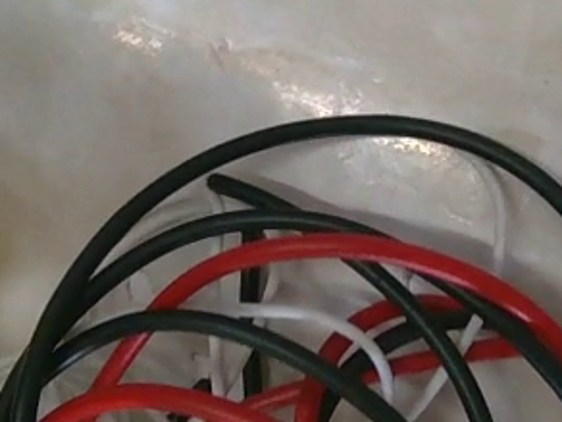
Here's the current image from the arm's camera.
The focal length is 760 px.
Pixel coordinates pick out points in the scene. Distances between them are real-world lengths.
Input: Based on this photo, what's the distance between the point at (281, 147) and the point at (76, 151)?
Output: About 1.6 in, straight-line.
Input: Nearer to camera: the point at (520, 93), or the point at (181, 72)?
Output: That would be the point at (520, 93).
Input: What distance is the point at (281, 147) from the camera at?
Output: Approximately 5.1 in.
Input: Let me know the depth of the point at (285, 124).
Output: 4.9 in.
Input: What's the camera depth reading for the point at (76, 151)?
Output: The depth is 5.6 in.
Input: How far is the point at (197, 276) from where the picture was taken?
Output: About 4.4 in from the camera.
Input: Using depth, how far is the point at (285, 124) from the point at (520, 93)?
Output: Roughly 1.5 in in a straight line.
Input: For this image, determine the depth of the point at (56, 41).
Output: It's roughly 5.7 in from the lens.
